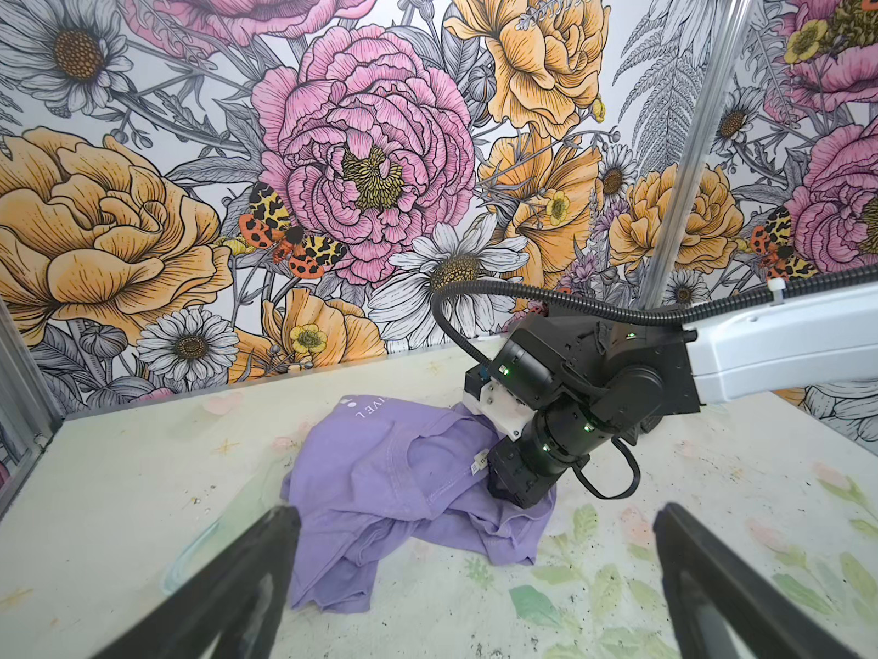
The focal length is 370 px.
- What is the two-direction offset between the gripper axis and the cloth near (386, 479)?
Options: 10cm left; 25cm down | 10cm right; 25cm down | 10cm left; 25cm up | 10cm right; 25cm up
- 10cm left; 25cm down
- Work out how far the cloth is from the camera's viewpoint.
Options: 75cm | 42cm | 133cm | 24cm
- 42cm
